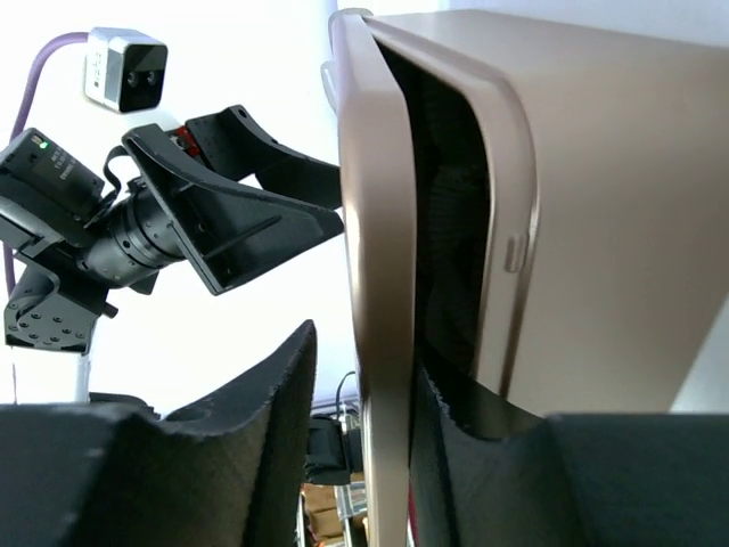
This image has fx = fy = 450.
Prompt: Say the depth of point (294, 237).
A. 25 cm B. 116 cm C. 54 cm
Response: A.

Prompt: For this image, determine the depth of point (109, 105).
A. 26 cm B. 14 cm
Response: A.

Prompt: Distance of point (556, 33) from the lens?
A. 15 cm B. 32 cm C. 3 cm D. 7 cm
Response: A.

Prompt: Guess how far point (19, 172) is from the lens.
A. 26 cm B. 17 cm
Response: A.

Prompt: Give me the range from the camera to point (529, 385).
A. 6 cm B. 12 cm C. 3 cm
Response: B.

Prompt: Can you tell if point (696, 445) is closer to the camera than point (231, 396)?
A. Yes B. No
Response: A.

